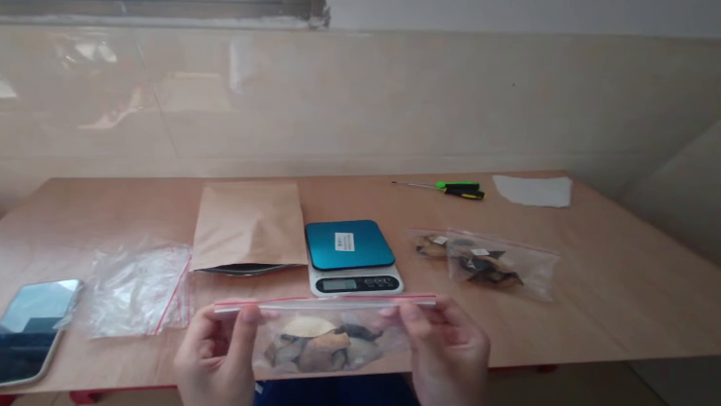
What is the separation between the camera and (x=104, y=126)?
58.3 centimetres

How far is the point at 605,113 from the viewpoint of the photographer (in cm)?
77.3

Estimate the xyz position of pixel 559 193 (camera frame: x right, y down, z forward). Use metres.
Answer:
(0.432, -0.027, 0.780)

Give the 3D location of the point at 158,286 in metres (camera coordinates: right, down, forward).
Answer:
(-0.288, 0.158, 0.398)

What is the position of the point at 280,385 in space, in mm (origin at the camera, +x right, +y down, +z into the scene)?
(-119, 358, 438)

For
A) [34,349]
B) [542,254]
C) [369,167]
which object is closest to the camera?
[34,349]

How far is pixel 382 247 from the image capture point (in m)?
0.512

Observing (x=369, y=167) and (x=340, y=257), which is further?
(x=369, y=167)

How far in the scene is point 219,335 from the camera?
0.737ft

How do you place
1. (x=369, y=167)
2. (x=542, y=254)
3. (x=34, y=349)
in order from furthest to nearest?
(x=369, y=167)
(x=542, y=254)
(x=34, y=349)

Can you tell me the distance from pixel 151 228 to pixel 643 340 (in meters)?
0.749

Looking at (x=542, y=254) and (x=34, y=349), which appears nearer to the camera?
(x=34, y=349)

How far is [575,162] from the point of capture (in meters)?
0.855

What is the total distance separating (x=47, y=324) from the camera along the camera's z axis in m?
0.321

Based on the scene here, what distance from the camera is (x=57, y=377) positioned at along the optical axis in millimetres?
288

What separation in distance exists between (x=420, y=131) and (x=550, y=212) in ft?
1.123

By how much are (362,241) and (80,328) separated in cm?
40.9

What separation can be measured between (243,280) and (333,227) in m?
0.188

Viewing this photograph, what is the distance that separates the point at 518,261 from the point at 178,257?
528 millimetres

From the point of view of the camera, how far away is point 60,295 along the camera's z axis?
0.361 meters

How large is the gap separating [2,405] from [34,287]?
2.385 ft

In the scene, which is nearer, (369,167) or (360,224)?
(360,224)

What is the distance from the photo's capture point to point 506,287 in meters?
0.492
